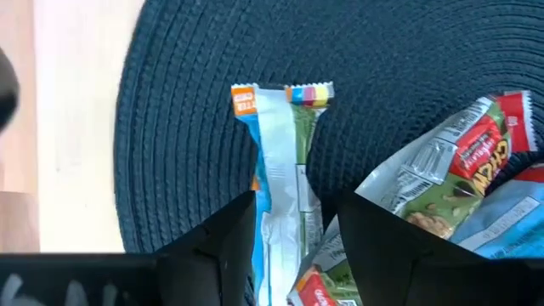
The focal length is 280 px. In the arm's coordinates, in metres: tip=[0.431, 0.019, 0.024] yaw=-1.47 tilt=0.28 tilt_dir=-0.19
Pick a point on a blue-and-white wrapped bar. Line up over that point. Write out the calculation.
Blue-and-white wrapped bar: at (280, 179)
Going straight down, the gripper lands at: (298, 203)
Gap right in the picture ≈ -0.007 m
Gap up in the picture ≈ 0.010 m
Picture right, in the arm's axes = (cos(yaw), sin(yaw)) = (cos(-1.47), sin(-1.47)) = (0.101, -0.995)
Picture up, in the arm's axes = (-sin(yaw), cos(yaw)) = (0.995, 0.101)
Move = gap right × picture right + gap up × picture up = -0.007 × (0.101, -0.995) + 0.010 × (0.995, 0.101) = (0.009, 0.008) m
Target = tip + move = (0.431, 0.019) + (0.009, 0.008) = (0.440, 0.027) m
Length of the move = √(0.009² + 0.008²) = 0.012 m
Already lined up (within 0.02 m)? 0.012 < 0.02, so yes
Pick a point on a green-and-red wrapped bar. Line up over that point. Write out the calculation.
Green-and-red wrapped bar: at (459, 171)
Going straight down, the gripper lands at: (298, 203)
Gap right in the picture ≈ 0.068 m
Gap up in the picture ≈ 0.012 m
Picture right, in the arm's axes = (cos(yaw), sin(yaw)) = (cos(-1.47), sin(-1.47)) = (0.101, -0.995)
Picture up, in the arm's axes = (-sin(yaw), cos(yaw)) = (0.995, 0.101)
Move = gap right × picture right + gap up × picture up = 0.068 × (0.101, -0.995) + 0.012 × (0.995, 0.101) = (0.019, -0.066) m
Target = tip + move = (0.431, 0.019) + (0.019, -0.066) = (0.450, -0.047) m
Length of the move = √(0.019² + (-0.066)²) = 0.069 m
Already lined up (within 0.02 m)? 0.069 ≥ 0.02, so no
